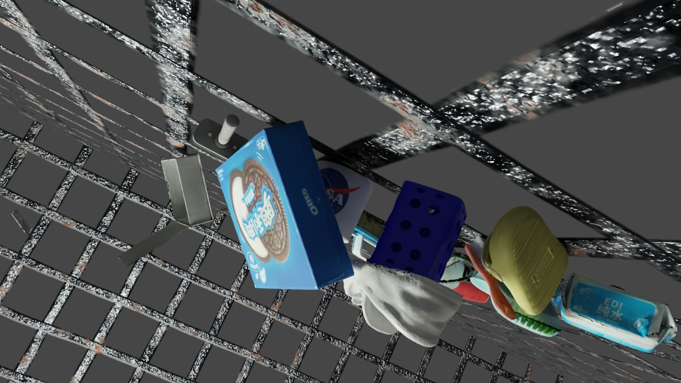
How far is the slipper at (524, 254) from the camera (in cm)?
56.2
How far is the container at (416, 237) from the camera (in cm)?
61.4
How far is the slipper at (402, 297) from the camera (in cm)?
57.6
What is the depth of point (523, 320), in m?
0.694
